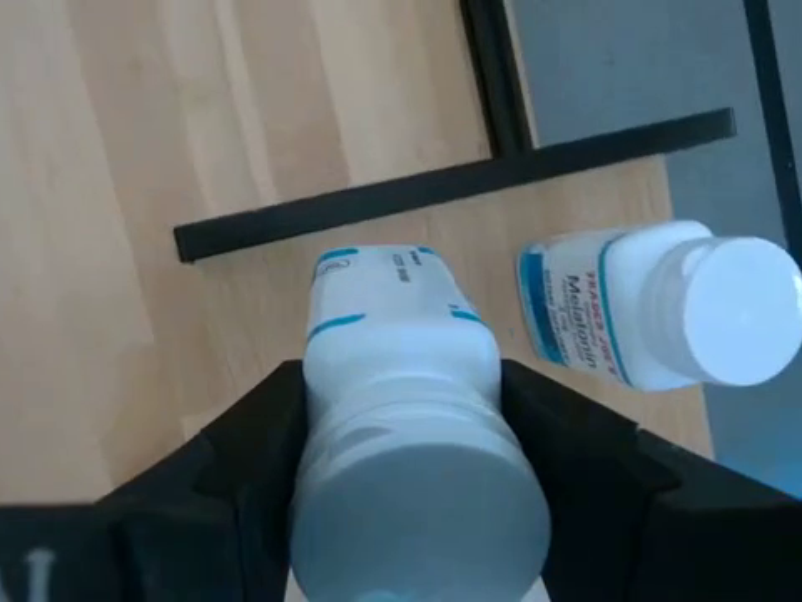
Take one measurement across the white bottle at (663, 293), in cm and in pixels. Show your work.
True size: about 4.9 cm
Endpoints: (659, 224), (669, 389)
Apparent size = sqrt((669 - 659)^2 + (389 - 224)^2) = 165 px
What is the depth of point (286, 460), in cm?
8.1
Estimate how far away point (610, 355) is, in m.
0.170
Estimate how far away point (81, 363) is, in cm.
32.3
